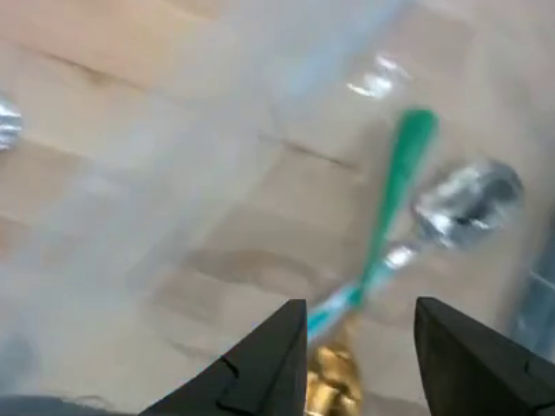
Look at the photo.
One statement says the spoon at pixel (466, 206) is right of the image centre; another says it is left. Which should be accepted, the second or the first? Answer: the first
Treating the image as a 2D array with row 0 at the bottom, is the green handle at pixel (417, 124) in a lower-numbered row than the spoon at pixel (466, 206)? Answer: no
